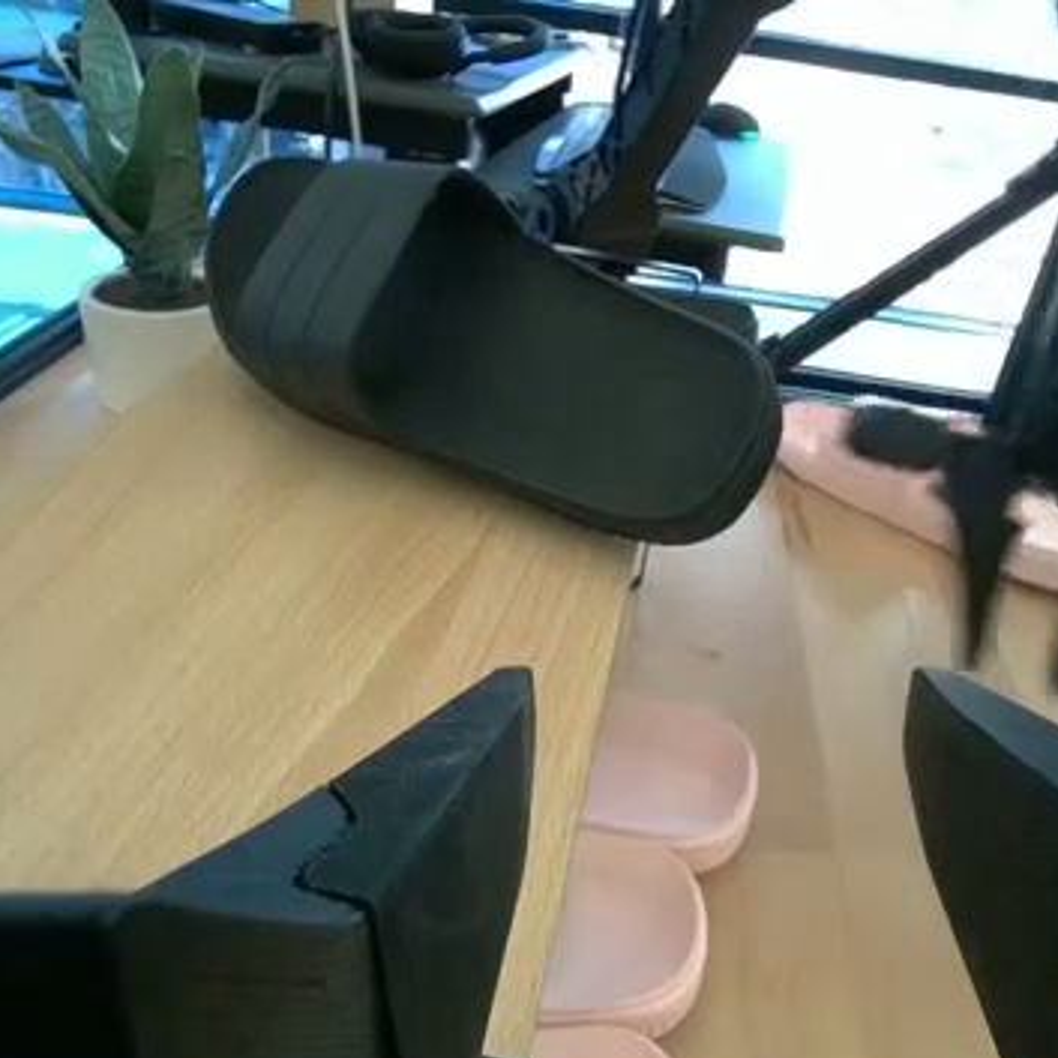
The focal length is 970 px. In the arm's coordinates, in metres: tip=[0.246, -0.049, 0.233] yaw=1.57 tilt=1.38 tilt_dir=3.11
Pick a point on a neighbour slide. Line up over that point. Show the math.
Neighbour slide: at (630, 933)
Going straight down, the gripper lands: below the image
Gap right in the image ≈ 0.029 m
Gap up in the image ≈ 0.148 m
Image right, in the arm's axes = (cos(yaw), sin(yaw)) = (cos(1.57), sin(1.57)) = (0.001, 1.000)
Image up, in the arm's axes = (-sin(yaw), cos(yaw)) = (-1.000, 0.001)
Move = gap right * image right + gap up * image up = 0.029 * (0.001, 1.000) + 0.148 * (-1.000, 0.001) = (-0.148, 0.029) m
New position = tip + move = (0.246, -0.049) + (-0.148, 0.029) = (0.098, -0.020) m
Length of the move = sqrt((-0.148)^2 + 0.029^2) = 0.151 m
Already lined up (within 0.02 m)? 0.151 >= 0.02, so no
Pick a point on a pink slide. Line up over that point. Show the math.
Pink slide: at (669, 774)
Going straight down, the gripper lands: below the image
Gap right in the image ≈ 0.047 m
Gap up in the image ≈ 0.236 m
Image right, in the arm's axes = (cos(yaw), sin(yaw)) = (cos(1.57), sin(1.57)) = (0.001, 1.000)
Image up, in the arm's axes = (-sin(yaw), cos(yaw)) = (-1.000, 0.001)
Move = gap right * image right + gap up * image up = 0.047 * (0.001, 1.000) + 0.236 * (-1.000, 0.001) = (-0.236, 0.047) m
New position = tip + move = (0.246, -0.049) + (-0.236, 0.047) = (0.010, -0.002) m
Length of the move = sqrt((-0.236)^2 + 0.047^2) = 0.241 m
Already lined up (within 0.02 m)? 0.241 >= 0.02, so no
